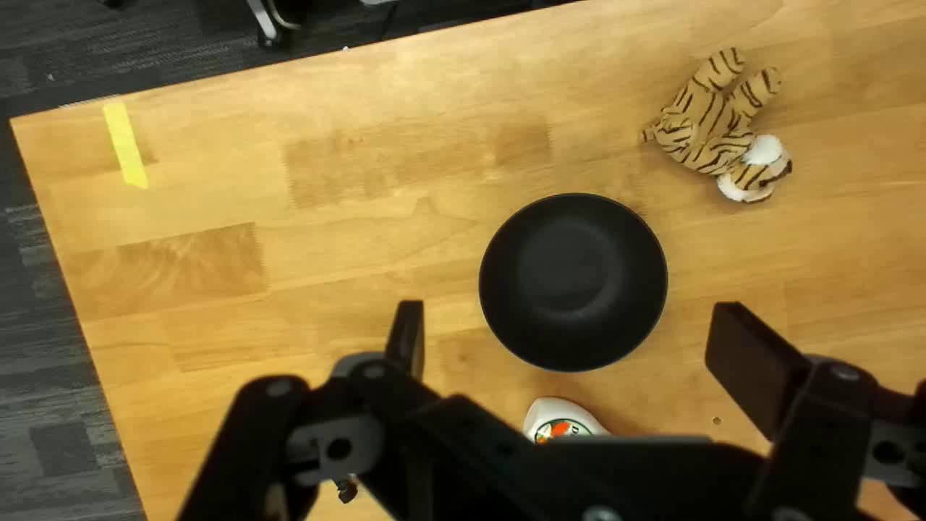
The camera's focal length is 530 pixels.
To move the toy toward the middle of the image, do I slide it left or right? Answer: left
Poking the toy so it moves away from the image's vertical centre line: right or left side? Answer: left
